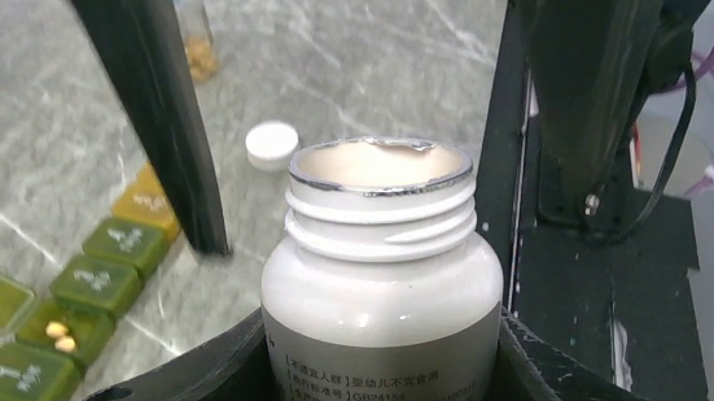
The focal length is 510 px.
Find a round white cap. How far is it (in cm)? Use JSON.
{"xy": [272, 140], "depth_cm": 37.6}
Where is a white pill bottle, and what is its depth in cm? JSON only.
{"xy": [381, 282], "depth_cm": 8.6}
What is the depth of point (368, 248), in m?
0.084
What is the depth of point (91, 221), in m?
0.337
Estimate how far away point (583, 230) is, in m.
0.353
